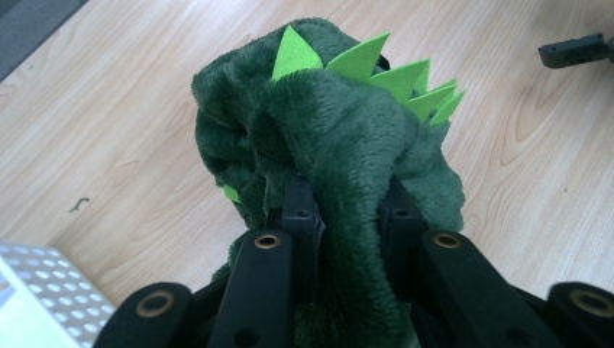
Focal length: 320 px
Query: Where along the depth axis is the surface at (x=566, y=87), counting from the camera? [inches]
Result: Close to 11 inches.
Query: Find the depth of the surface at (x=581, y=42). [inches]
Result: Approximately 9 inches.
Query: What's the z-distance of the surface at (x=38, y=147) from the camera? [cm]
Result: Its depth is about 31 centimetres.
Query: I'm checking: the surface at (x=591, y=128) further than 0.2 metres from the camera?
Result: yes
